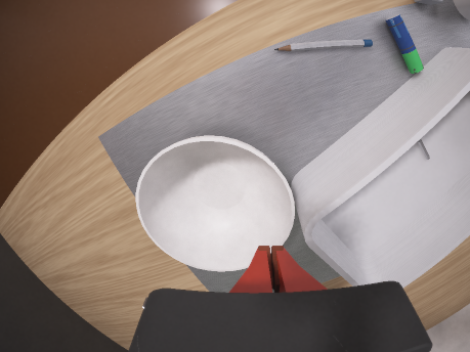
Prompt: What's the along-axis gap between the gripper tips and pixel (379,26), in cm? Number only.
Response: 14.9

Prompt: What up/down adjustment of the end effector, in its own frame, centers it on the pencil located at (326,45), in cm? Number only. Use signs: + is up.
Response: 11.8

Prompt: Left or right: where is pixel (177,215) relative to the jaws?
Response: left

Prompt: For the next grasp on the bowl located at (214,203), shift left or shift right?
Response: left

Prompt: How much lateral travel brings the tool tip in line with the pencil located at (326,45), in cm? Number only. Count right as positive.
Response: 6.2

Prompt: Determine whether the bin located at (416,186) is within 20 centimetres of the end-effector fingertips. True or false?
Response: false

